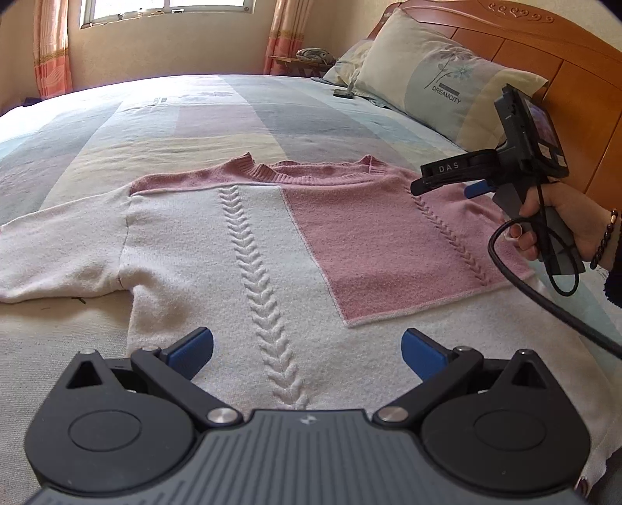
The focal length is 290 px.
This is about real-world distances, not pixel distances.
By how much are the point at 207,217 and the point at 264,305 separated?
12.0cm

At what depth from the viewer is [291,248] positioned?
259 millimetres

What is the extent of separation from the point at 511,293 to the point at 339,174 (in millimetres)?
272

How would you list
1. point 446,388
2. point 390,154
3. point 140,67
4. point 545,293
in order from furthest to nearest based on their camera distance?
point 140,67 > point 390,154 > point 545,293 > point 446,388

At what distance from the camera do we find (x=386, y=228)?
1.011 feet

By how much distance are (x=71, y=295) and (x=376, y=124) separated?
72.8 centimetres

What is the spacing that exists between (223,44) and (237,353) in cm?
243.2

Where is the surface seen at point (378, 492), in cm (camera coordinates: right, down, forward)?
(1.2, 4.1, 3.8)

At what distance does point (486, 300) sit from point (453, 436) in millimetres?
250

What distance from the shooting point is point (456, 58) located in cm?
64.5

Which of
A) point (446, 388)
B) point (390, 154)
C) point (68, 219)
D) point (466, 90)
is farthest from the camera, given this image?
point (466, 90)

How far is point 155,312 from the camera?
0.585 ft

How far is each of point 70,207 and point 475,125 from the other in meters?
0.913

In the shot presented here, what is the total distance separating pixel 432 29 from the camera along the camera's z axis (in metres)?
0.712

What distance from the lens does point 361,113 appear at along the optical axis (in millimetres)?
757

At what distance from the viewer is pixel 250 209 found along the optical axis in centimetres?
29.5

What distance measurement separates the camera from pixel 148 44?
4.902 feet

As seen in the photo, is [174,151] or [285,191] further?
[174,151]

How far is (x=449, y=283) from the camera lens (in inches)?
10.05

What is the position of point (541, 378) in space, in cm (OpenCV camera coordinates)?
(7.4, 3.7, 6.4)

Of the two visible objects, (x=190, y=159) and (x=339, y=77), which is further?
(x=339, y=77)

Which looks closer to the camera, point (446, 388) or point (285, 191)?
point (446, 388)

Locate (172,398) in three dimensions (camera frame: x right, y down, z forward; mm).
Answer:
(-37, 37, 66)
